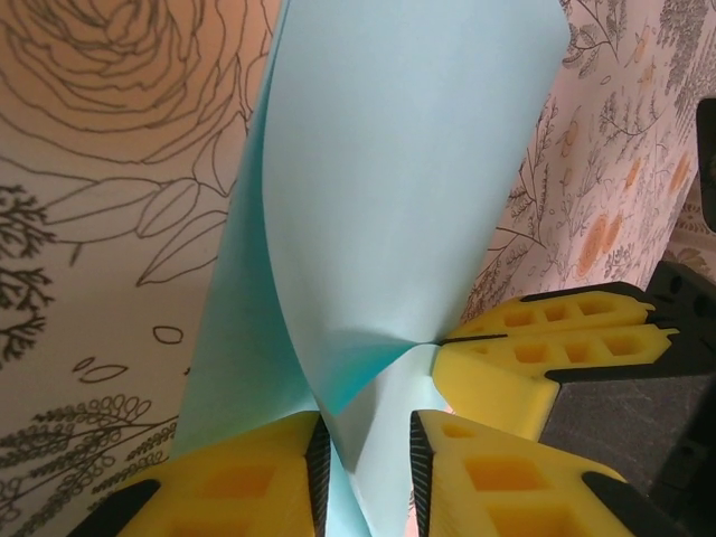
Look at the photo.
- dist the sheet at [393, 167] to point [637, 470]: 10.2 cm
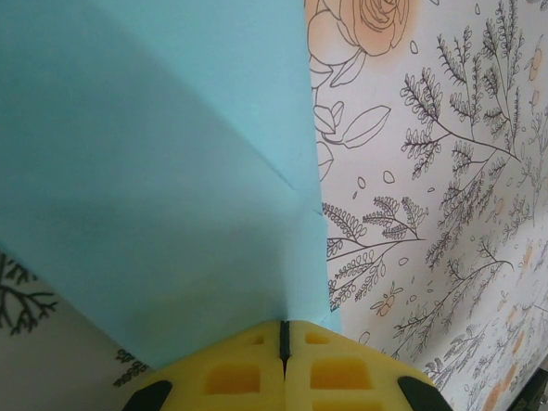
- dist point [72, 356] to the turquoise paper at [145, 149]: 3.8 cm
